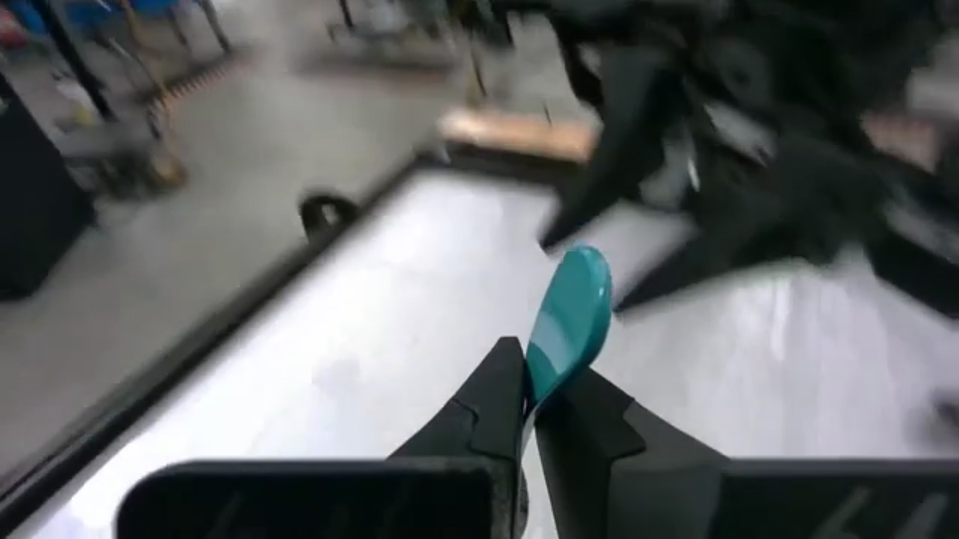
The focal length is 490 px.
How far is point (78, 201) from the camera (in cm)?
230.7
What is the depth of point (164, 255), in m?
2.114
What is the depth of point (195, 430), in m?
0.369
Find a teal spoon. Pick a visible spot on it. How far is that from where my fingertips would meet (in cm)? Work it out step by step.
Where the fingertips would meet: at (528, 358), depth ≈ 11.0 cm
Teal spoon: at (571, 328), depth ≈ 7.8 cm
Ahead = object depth - fingertip depth = 7.8 - 11.0 = -3.2 cm
Right of the fingertips ≈ 0.4 cm
Down from the fingertips ≈ -1.0 cm
Straight-line distance = √(ahead² + right² + down²) = √((-3.2)² + 0.4² + (-1.0)²) = 3.4 cm
